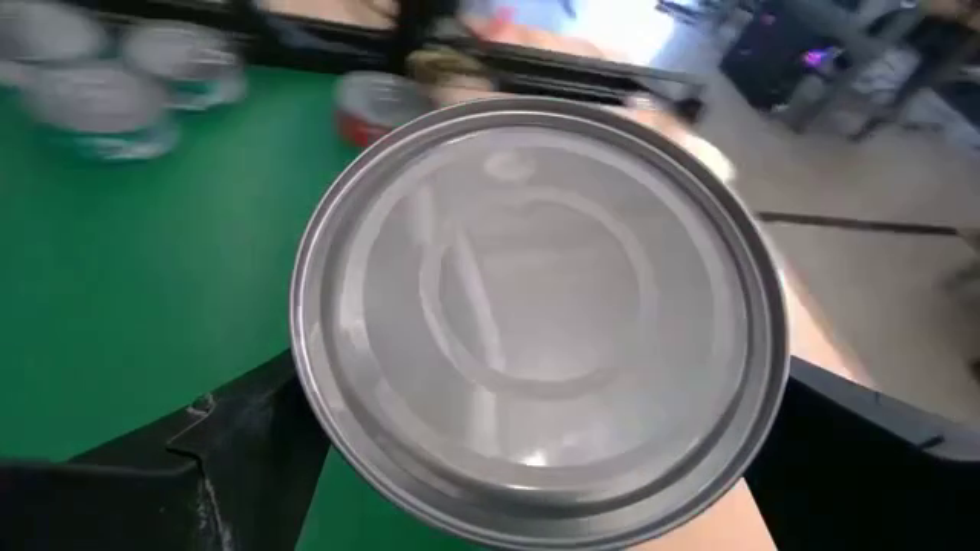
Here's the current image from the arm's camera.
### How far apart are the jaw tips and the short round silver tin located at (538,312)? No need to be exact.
3 centimeters

